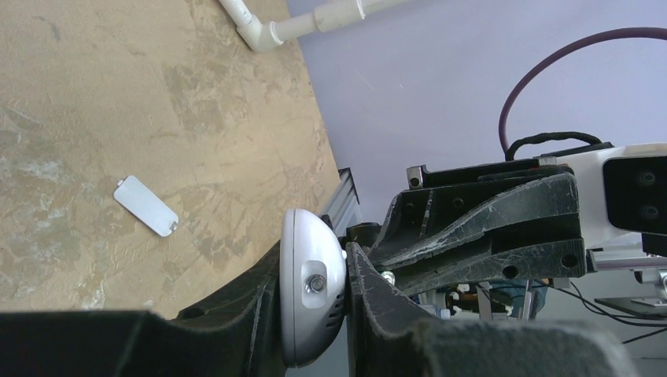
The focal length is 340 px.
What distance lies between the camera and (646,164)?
173 millimetres

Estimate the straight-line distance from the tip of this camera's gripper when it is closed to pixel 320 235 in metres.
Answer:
0.050

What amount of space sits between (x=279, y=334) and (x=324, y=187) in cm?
59.2

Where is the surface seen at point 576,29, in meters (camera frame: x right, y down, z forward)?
(0.435, -0.296, 0.610)

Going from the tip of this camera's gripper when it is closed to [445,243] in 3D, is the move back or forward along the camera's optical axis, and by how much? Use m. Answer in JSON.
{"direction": "forward", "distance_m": 0.021}

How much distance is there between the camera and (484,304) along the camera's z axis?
0.879m

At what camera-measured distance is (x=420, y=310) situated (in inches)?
3.10

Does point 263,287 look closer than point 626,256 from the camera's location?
Yes

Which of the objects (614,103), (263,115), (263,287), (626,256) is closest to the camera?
(263,287)

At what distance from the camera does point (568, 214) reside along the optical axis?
0.592 ft

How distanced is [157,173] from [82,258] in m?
0.100

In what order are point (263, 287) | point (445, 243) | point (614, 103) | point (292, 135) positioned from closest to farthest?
point (263, 287) → point (445, 243) → point (292, 135) → point (614, 103)

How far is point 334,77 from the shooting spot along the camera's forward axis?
0.743 meters

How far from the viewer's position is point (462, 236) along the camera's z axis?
0.173 metres

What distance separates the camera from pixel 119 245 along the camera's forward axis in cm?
27.5

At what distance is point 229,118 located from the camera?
43.4cm

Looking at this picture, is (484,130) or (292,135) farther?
(484,130)

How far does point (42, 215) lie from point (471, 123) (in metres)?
0.706

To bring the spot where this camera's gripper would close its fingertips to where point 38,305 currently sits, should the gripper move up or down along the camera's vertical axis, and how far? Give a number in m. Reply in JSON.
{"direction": "down", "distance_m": 0.050}

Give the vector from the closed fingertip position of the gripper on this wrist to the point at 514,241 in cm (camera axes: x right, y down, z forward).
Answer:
(10.5, 0.3, 3.6)

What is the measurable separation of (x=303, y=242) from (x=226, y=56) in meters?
0.424

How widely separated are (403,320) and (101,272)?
0.275m

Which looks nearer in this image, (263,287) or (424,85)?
(263,287)

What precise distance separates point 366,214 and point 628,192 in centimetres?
69.7

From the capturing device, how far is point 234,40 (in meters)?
0.467

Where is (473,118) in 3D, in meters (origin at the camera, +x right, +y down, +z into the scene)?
(0.284, -0.153, 0.712)

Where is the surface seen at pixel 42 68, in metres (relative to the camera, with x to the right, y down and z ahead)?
(-0.215, -0.089, 0.243)
